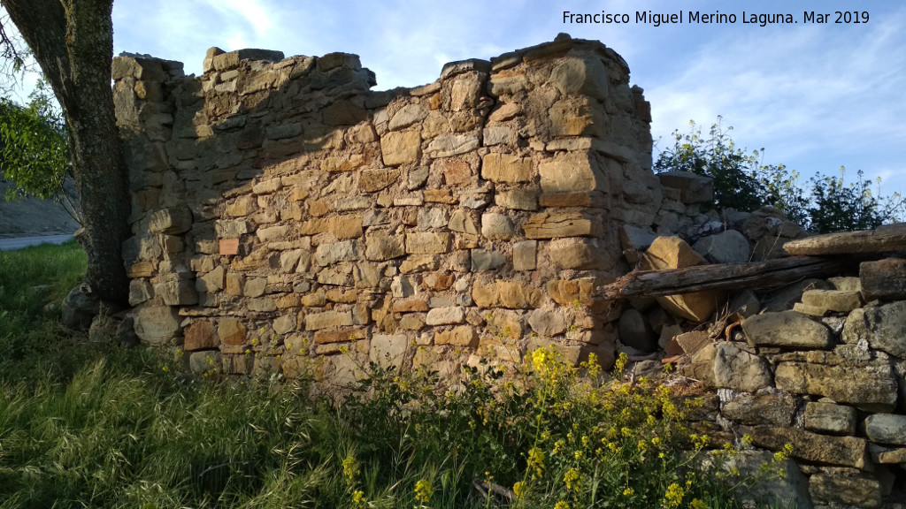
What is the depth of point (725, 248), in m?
4.23
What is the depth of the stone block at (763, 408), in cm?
333.4
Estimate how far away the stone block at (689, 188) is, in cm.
487.1
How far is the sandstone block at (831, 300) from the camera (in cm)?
335.2
